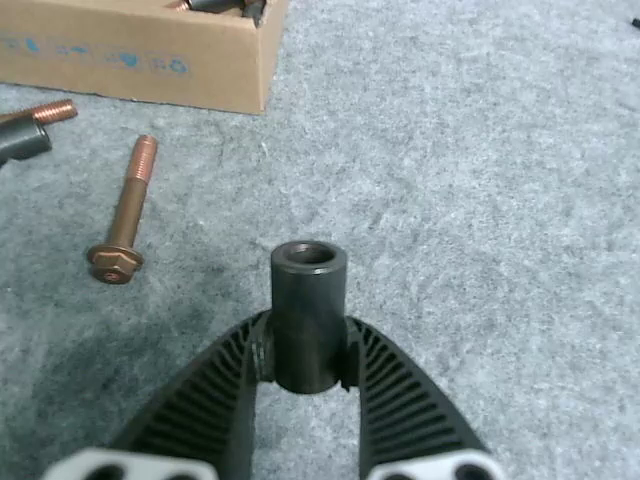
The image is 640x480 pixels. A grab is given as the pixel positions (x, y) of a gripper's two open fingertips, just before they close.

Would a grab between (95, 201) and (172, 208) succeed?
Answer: Yes

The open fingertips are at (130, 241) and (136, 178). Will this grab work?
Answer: No

